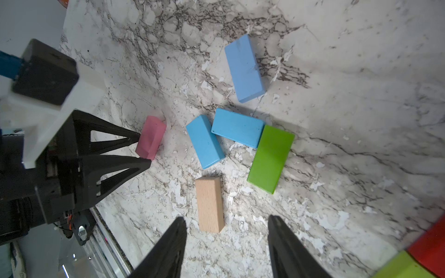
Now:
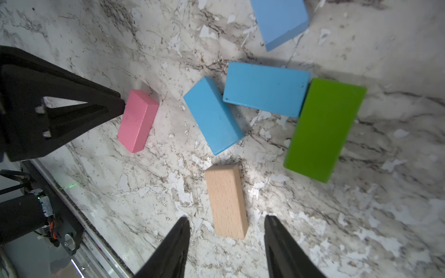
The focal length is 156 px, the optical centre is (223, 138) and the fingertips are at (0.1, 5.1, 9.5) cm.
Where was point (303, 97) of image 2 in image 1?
[259, 136]
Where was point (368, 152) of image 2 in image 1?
[302, 176]
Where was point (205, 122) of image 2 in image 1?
[198, 145]
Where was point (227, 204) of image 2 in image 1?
[208, 205]
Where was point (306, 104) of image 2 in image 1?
[261, 140]
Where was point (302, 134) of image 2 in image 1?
[258, 160]
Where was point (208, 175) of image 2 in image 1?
[197, 183]
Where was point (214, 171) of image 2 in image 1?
[201, 180]
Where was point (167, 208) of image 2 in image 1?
[166, 208]
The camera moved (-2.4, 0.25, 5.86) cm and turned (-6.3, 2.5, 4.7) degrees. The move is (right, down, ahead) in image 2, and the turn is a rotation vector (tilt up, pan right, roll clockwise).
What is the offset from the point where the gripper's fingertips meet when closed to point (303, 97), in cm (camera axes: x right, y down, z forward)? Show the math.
Same point in image 1: (259, 136)
Lens distortion: small
With the camera's turn undone = (259, 136) rotated by (6.3, -2.5, -4.7) degrees = (251, 116)
Parallax in x = 251 - 303 = -52 px
Pixels from centre = 251 - 223 = 28 px
Depth = (focal length · move right - pixels from centre · move ahead) / parallax = (156 · (-2.4) - 28 · 5.86) / (-52) = (-374.4 - 164.08) / (-52) = -538.48 / (-52) = 10.4 cm
Right of the camera ≈ 5.4 cm
Down from the camera ≈ -2.5 cm
From the fingertips = (right, down, depth) - fingertips = (5.4, -2.5, 10.4) - (0.1, 5.1, 9.5) = (5.3, -7.6, 0.9) cm
Between the fingers? no
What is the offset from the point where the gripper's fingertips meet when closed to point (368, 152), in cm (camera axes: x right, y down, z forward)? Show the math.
Same point in image 1: (302, 176)
Lens distortion: small
With the camera's turn undone = (302, 176) rotated by (6.3, -2.5, -4.7) degrees = (294, 152)
Parallax in x = 294 - 368 = -74 px
Pixels from centre = 294 - 223 = 71 px
Depth = (focal length · move right - pixels from centre · move ahead) / parallax = (156 · (-2.4) - 71 · 5.86) / (-74) = (-374.4 - 416.06) / (-74) = -790.46 / (-74) = 10.7 cm
Right of the camera = (x - centre x) · depth / focal length = (368 - 223) · 10.7 / 156 = 9.9 cm
Down from the camera = (y - centre y) · depth / focal length = (152 - 138) · 10.7 / 156 = 1.0 cm
From the fingertips = (right, down, depth) - fingertips = (9.9, 1.0, 10.7) - (0.1, 5.1, 9.5) = (9.8, -4.1, 1.2) cm
Between the fingers? no
